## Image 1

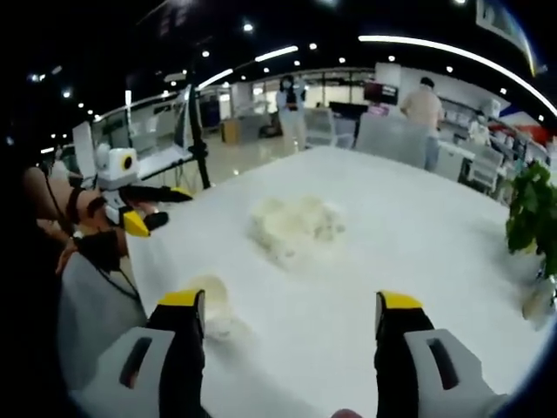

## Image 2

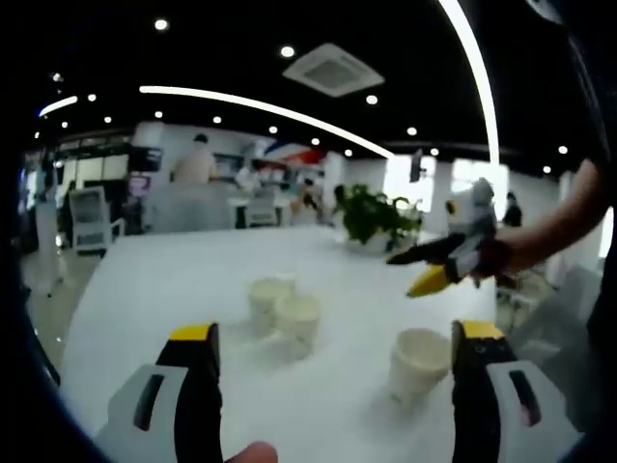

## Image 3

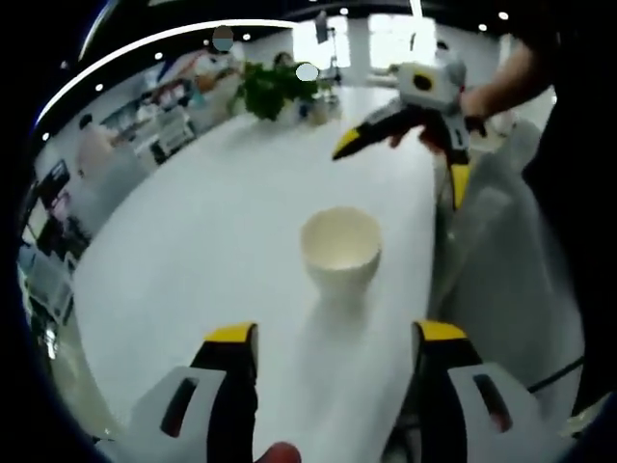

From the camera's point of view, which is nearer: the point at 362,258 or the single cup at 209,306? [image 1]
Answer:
single cup at 209,306
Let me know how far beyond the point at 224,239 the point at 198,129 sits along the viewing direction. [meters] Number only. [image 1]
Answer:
0.242
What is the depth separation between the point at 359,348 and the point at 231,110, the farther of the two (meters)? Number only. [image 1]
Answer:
5.159
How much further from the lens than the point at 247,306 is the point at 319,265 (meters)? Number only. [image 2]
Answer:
0.298
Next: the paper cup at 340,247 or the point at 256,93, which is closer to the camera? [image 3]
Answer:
paper cup at 340,247
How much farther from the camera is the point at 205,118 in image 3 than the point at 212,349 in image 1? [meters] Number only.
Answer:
1.997
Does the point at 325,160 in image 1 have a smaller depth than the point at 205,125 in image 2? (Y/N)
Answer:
Y
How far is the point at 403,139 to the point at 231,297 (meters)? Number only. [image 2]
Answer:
5.652
